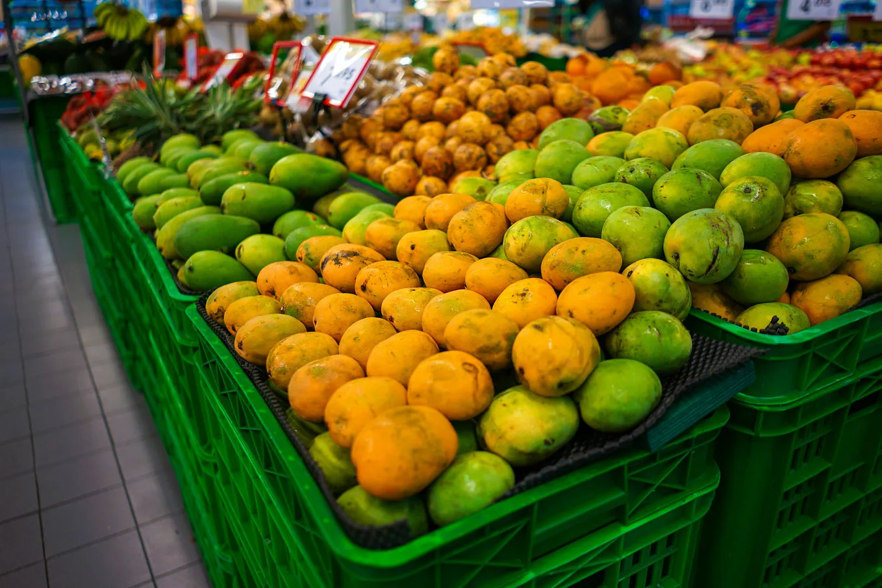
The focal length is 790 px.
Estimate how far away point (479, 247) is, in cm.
105.7
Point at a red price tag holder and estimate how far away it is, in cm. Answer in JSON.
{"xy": [340, 71], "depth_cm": 167.3}
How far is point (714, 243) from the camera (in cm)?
94.3
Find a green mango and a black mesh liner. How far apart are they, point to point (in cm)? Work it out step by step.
Green mango: at (384, 511), depth ≈ 81.3 cm
Black mesh liner: at (536, 475), depth ≈ 80.9 cm
Difference across the image ≈ 16.1 cm
Depth difference = 81.3 − 80.9 = 0.4 cm
Distance = √(difference across the image² + depth difference²) = √(16.1² + 0.4²) = 16.1 cm
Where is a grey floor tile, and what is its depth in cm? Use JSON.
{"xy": [86, 521], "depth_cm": 149.5}
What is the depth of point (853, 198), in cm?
107.0
